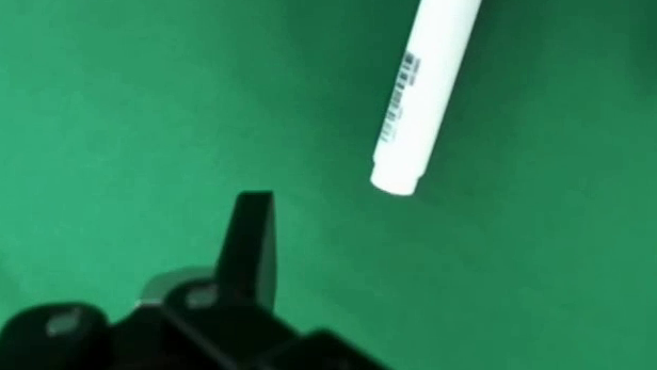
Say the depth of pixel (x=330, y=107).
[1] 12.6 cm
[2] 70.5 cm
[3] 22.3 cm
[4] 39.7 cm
[3]
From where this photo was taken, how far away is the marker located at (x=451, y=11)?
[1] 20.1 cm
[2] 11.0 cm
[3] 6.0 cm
[1]
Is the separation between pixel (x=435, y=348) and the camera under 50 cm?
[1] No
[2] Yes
[2]
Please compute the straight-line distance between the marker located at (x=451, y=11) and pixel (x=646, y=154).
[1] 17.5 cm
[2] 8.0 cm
[2]
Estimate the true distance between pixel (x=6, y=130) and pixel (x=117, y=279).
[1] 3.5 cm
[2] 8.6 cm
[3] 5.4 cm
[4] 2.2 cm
[3]
